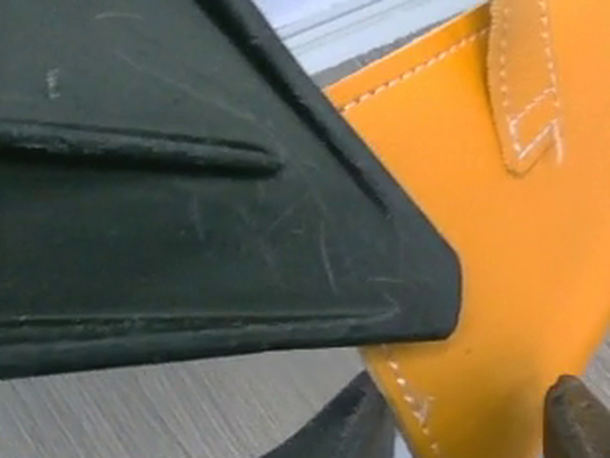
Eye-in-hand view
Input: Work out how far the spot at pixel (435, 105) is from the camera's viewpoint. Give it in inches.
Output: 5.2 inches
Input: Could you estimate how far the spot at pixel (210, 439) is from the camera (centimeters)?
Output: 44.1 centimeters
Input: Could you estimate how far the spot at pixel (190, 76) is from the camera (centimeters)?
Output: 10.6 centimeters
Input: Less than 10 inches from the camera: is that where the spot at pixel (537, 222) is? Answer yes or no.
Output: Yes
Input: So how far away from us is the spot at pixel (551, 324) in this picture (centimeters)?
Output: 15.4 centimeters
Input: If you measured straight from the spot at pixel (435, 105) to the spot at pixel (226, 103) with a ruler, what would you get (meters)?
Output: 0.038 meters
